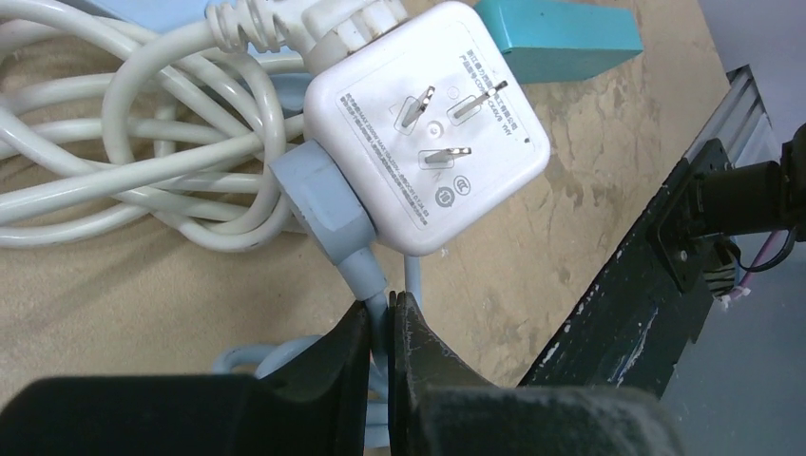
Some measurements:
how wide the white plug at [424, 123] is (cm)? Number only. 5
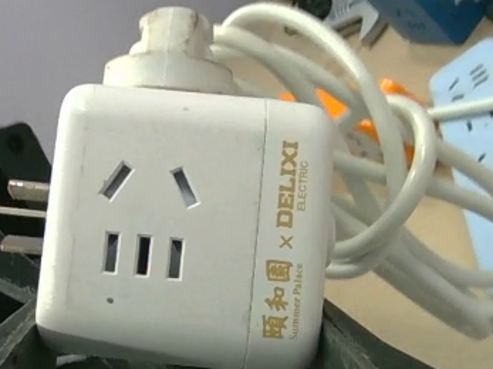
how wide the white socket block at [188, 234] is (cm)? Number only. 5
